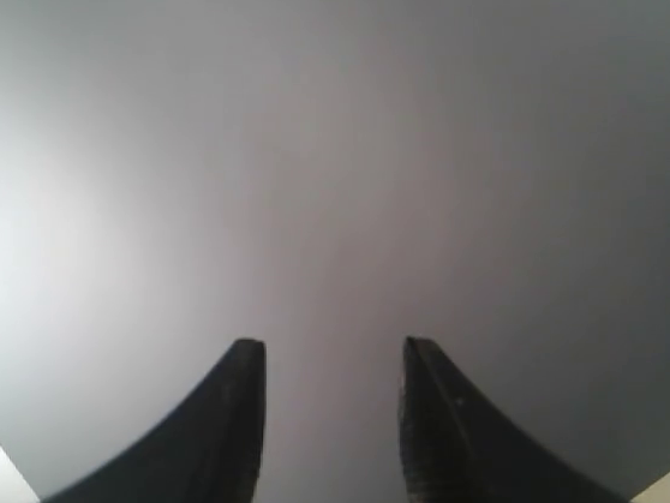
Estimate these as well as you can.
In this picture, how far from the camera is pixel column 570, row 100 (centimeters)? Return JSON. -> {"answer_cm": 80.1}
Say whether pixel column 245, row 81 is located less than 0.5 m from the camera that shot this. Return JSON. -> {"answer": false}
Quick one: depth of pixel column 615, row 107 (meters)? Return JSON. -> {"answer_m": 0.797}
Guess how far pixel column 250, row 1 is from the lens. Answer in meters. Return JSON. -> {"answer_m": 0.790}
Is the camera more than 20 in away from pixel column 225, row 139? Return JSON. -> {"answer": true}
